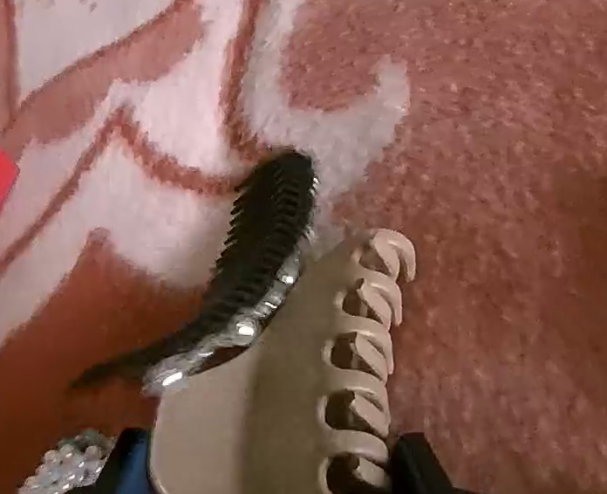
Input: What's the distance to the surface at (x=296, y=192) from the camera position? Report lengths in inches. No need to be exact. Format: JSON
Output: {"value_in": 7}
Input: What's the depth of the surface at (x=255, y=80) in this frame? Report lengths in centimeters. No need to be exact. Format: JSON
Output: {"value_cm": 24}
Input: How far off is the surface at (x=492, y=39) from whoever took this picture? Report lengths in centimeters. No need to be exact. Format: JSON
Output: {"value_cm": 19}
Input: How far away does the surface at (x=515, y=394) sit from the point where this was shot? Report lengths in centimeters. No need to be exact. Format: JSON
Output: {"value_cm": 12}
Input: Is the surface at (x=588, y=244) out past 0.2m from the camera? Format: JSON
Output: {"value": false}
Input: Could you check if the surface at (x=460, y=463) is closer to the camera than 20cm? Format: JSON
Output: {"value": true}
